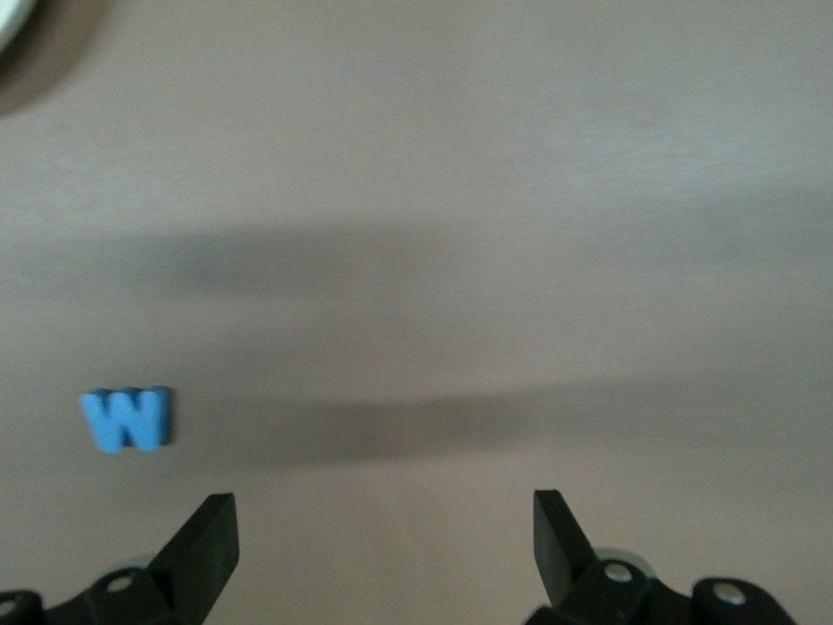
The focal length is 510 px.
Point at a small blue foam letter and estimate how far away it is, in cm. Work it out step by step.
Location: (128, 416)
Edge pixels: (87, 421), (167, 418)
Span in the image = √((167 - 87)² + (421 - 418)²) = 80 px
True span ≈ 3.9 cm
Distance = focal length · true span / span in the image = 510 · 3.9 / 80 = 24.9 cm
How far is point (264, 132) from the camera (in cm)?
22.3
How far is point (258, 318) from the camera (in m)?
0.240
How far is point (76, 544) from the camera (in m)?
0.268
